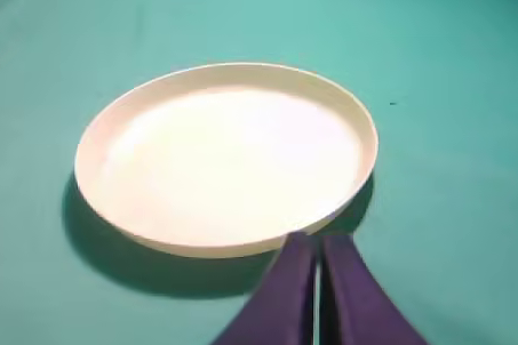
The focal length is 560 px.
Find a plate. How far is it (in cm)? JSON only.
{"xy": [226, 153], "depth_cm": 37.7}
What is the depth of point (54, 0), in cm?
58.9
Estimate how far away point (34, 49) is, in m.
0.50
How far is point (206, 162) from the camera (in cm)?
36.9
